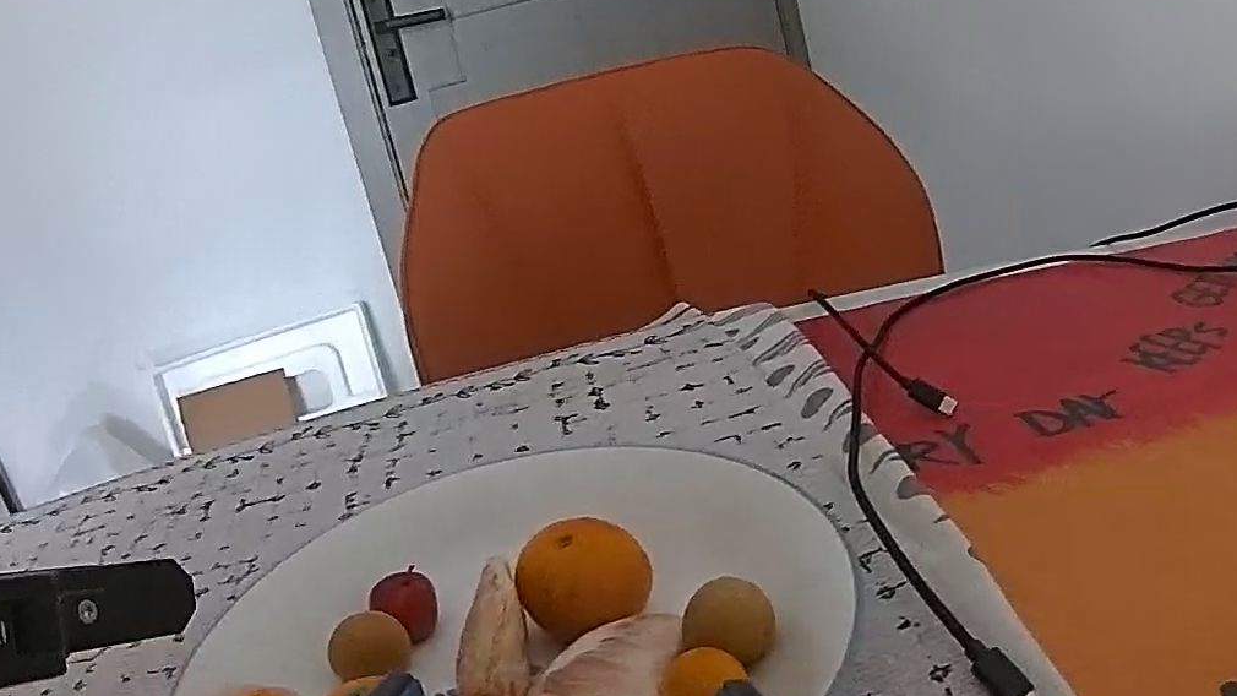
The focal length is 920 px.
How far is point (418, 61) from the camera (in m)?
1.572
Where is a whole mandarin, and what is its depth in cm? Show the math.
Location: (581, 576)
Edge pixels: (560, 521), (603, 624)
Apparent span = √((603 - 560)² + (624 - 521)²) = 112 px
True span ≈ 3.5 cm
Distance from the camera = focal length · true span / apparent span = 920 · 3.5 / 112 = 28.8 cm
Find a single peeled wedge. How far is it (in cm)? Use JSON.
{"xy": [494, 640], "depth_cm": 25.2}
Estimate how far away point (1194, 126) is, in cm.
67.3
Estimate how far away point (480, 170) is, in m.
0.764
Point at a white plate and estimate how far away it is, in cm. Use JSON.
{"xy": [796, 527], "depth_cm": 27.0}
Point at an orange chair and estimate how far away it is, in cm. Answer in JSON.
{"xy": [666, 208], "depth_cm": 81.3}
